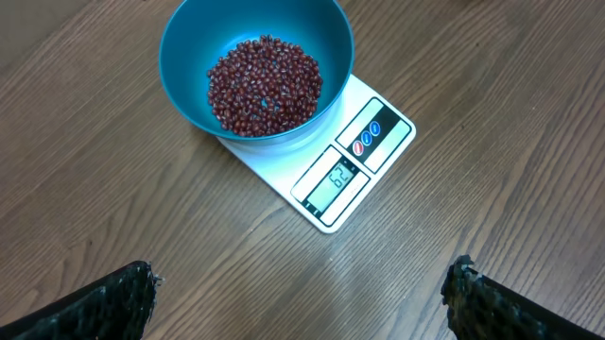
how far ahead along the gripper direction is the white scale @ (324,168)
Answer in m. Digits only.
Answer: 0.214
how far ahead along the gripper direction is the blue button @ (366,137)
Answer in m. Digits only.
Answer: 0.236
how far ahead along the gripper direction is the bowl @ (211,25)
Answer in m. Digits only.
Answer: 0.264
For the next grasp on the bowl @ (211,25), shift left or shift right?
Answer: left
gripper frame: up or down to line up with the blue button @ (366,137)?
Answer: down
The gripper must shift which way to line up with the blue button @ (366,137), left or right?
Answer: right
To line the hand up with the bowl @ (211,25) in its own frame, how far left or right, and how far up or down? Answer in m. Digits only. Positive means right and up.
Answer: [-0.092, +0.069]
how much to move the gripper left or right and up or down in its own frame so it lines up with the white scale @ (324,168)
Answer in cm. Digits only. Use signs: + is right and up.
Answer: [+2.1, -6.5]
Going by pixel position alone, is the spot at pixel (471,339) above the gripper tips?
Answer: no
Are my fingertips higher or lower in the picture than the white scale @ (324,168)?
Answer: lower
